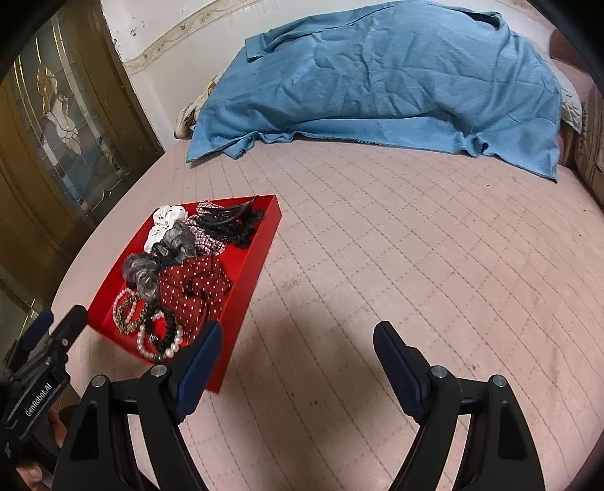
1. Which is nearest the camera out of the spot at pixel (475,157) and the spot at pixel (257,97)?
The spot at pixel (475,157).
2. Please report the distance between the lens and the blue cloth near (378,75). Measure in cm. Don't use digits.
Thirty-three centimetres.
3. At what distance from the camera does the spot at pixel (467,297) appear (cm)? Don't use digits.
Eighteen centimetres.
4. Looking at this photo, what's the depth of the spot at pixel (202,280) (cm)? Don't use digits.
Twenty centimetres.
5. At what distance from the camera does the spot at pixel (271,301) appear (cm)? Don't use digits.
Twenty-three centimetres.
